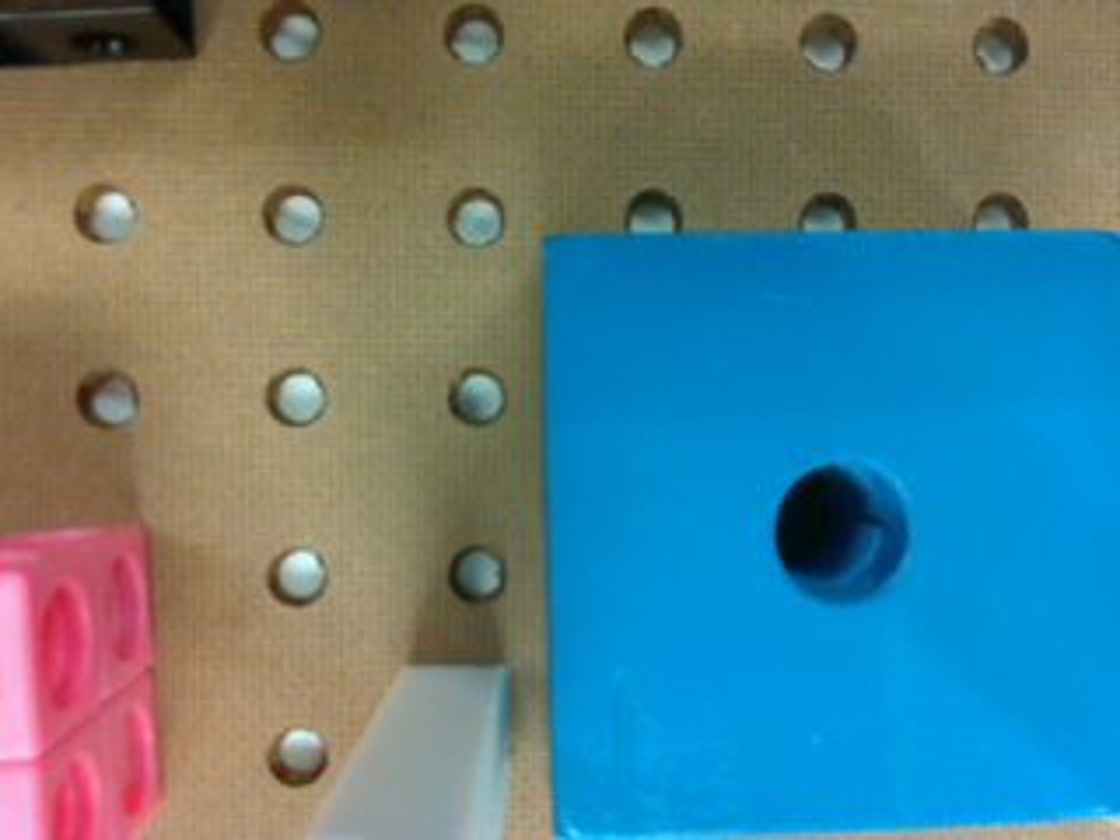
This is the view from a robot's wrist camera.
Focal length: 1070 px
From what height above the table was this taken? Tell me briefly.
The camera is 5.8 in above the table.
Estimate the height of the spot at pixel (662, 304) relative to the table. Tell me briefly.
The spot at pixel (662, 304) is 1.2 in above the table.
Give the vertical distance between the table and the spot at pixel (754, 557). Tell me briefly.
Measured up from the table, the spot at pixel (754, 557) is at 1.2 in.
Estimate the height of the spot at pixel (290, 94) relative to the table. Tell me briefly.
Relative to the table, the height of the spot at pixel (290, 94) is 0.0 in.
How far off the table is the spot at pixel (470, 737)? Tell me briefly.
The spot at pixel (470, 737) is 1.1 in above the table.
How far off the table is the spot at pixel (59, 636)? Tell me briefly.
Relative to the table, the height of the spot at pixel (59, 636) is 1.1 in.
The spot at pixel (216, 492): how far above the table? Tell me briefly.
Measured up from the table, the spot at pixel (216, 492) is at 0.0 in.
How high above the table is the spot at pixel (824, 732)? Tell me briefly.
Measured up from the table, the spot at pixel (824, 732) is at 1.2 in.
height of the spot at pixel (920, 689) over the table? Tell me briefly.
The spot at pixel (920, 689) is 1.2 in above the table.
